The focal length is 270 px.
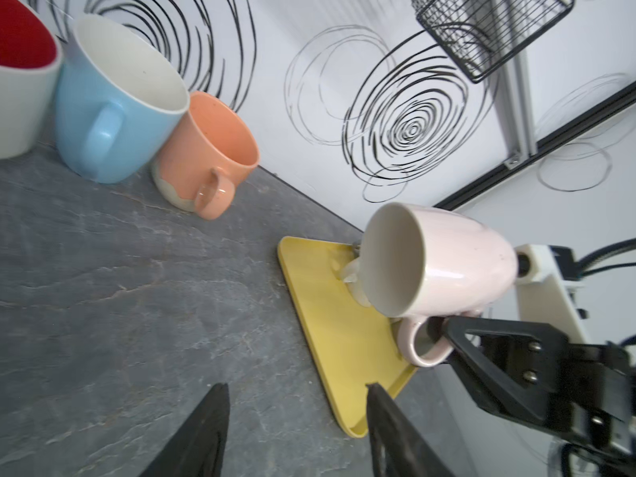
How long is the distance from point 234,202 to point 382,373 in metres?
0.360

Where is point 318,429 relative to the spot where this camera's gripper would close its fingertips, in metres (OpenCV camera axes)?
(0.008, 0.148, 0.205)

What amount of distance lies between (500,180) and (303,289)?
63.9 centimetres

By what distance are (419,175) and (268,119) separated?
0.413m

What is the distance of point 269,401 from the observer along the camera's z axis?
26.5cm

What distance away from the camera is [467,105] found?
1.884ft

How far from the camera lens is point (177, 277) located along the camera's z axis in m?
0.253

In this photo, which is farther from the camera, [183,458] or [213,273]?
[213,273]

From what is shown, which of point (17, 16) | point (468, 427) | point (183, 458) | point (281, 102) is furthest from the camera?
point (468, 427)

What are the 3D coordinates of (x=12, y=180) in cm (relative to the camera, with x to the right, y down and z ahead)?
(-23.0, -4.1, 18.4)

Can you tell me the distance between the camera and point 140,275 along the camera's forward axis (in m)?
0.225

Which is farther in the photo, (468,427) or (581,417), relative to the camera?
(468,427)

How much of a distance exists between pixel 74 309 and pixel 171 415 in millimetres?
101

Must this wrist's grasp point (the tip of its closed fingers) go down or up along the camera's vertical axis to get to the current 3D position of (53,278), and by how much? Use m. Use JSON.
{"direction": "up", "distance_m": 0.026}

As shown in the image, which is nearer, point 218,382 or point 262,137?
point 218,382

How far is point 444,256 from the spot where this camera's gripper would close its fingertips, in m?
0.137

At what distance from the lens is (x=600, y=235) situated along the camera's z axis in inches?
24.12

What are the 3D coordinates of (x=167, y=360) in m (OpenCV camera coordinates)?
(-0.124, 0.094, 0.210)

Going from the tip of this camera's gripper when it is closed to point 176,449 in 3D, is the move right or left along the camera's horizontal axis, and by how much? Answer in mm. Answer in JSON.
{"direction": "left", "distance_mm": 26}

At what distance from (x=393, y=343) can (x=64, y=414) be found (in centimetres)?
51.4

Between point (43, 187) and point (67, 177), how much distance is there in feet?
0.068

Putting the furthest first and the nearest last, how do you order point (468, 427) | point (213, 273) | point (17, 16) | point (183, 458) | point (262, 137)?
point (468, 427) > point (262, 137) > point (213, 273) > point (17, 16) > point (183, 458)

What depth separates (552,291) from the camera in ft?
0.791

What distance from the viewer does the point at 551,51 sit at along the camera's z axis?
0.523 metres

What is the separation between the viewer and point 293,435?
0.269 m

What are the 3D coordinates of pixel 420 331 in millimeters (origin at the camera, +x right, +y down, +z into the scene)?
(83, 71, 224)

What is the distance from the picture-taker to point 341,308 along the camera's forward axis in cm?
46.1
